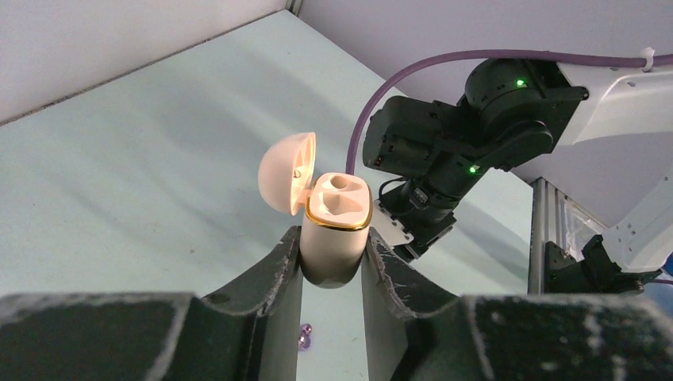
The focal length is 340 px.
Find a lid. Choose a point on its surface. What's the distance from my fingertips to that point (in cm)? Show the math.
Where the fingertips would meet: at (335, 234), depth ≈ 14.9 cm
Lid: at (286, 166), depth ≈ 10.5 cm
Forward = object depth - fingertip depth = 10.5 - 14.9 = -4.4 cm
Right of the fingertips ≈ -1.5 cm
Down from the fingertips ≈ -2.7 cm
Distance = √(forward² + right² + down²) = √((-4.4)² + (-1.5)² + (-2.7)²) = 5.4 cm
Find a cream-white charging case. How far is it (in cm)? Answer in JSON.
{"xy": [337, 204], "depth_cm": 11.2}
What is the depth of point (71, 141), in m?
0.394
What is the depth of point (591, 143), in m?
0.731
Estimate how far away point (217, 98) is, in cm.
53.0
